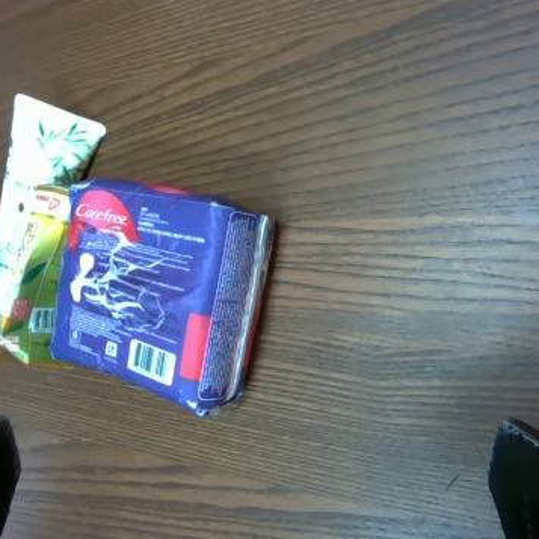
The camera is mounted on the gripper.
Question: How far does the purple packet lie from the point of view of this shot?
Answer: about 0.281 metres

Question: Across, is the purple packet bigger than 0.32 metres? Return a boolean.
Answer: false

